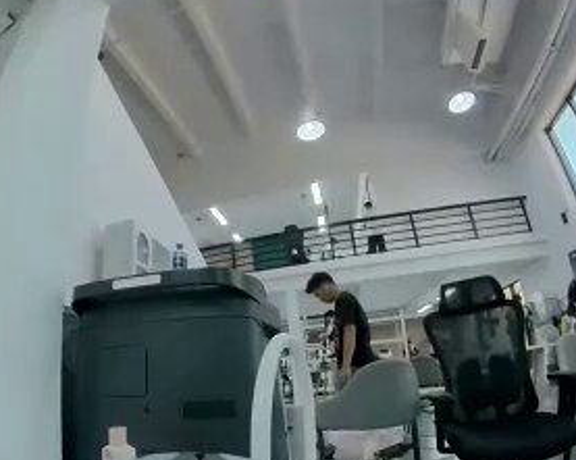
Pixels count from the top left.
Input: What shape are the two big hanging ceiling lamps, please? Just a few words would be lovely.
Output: Round.
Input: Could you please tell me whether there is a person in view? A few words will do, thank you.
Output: Yes, there is.
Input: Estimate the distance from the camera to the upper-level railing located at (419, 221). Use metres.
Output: Approx. 5.79 m
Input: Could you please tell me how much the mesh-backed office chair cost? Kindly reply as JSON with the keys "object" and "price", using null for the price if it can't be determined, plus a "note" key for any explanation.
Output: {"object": "mesh-backed office chair", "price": null, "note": "I'm sorry, but the price can't be told from the photo."}
